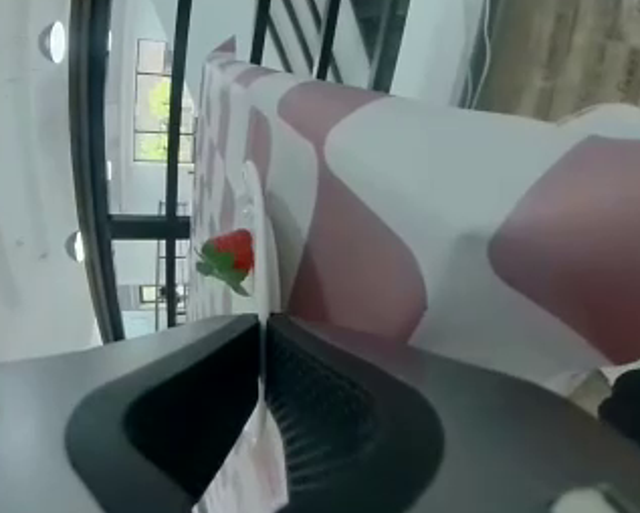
Is the camera more than 70 mm away from the spot at column 311, row 126?
A) Yes
B) No
Answer:
A
Where along the depth axis is the spot at column 382, row 77, counting from the camera?
A) 793 mm
B) 1524 mm
Answer:
A
How far apart are the spot at column 305, row 219 and the spot at column 416, row 257 in real space, point to point?
A) 464 mm
B) 134 mm
C) 72 mm
D) 249 mm
Answer:
C
Of the spot at column 449, row 87 and the spot at column 305, row 219, which one is farther from the camera?
A) the spot at column 305, row 219
B) the spot at column 449, row 87
Answer:
B
From the spot at column 449, row 87, how far is the spot at column 311, row 126?
A) 859 mm
B) 2284 mm
C) 1400 mm
Answer:
A
If you measured from the camera, how much farther would the spot at column 221, row 19 be than the spot at column 416, row 257?
A) 1426 mm
B) 2680 mm
Answer:
A
Find the distance between the spot at column 287, row 19 and the camera.
A) 1692 mm
B) 1060 mm
Answer:
A
